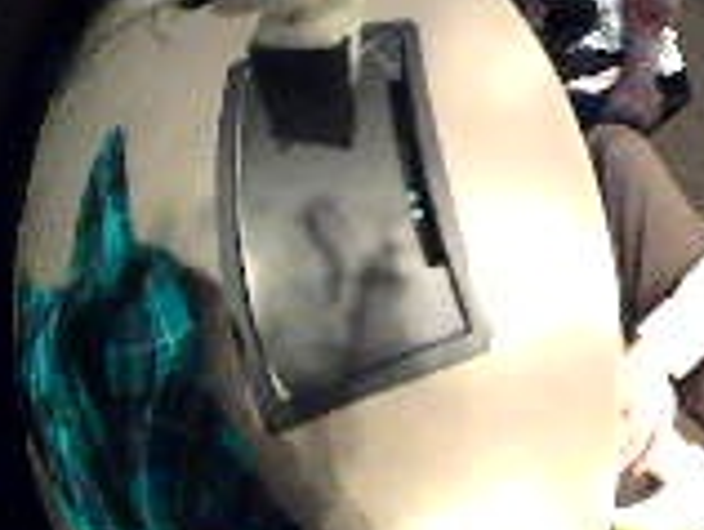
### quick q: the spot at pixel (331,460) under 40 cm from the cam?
yes

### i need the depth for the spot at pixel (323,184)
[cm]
~21.1 cm

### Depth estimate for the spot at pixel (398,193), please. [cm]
~20.1 cm

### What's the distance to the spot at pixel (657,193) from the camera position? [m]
~0.296 m

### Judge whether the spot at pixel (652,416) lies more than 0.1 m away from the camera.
yes

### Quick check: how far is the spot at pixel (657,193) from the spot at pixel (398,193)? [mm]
~345 mm

